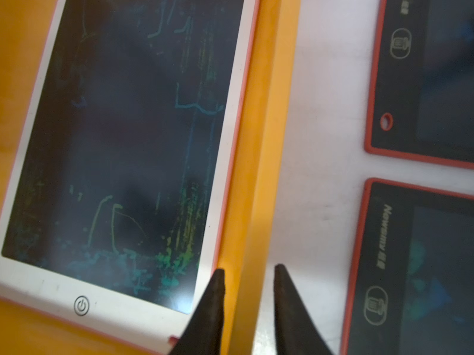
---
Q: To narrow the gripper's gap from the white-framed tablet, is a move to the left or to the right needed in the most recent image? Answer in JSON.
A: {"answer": "left"}
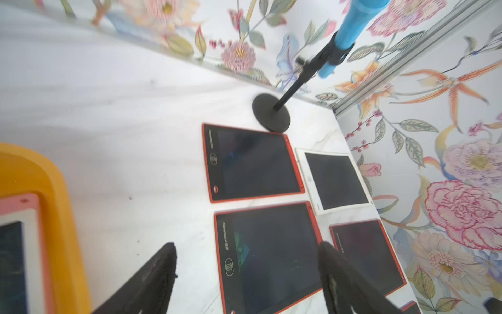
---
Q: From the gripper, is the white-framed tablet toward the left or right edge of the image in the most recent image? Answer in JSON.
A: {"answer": "right"}
